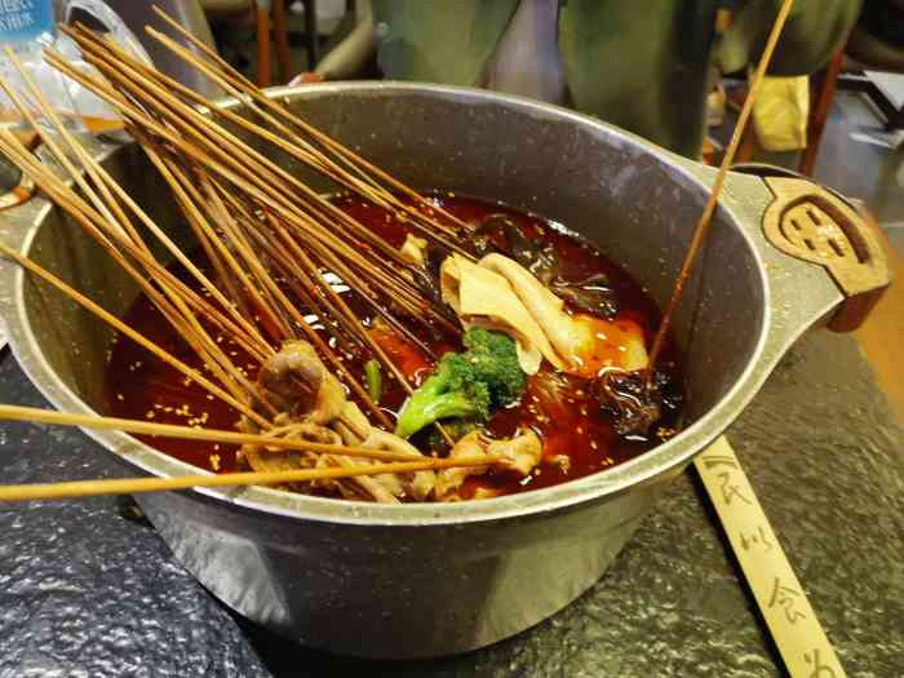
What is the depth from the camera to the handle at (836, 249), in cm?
31.0
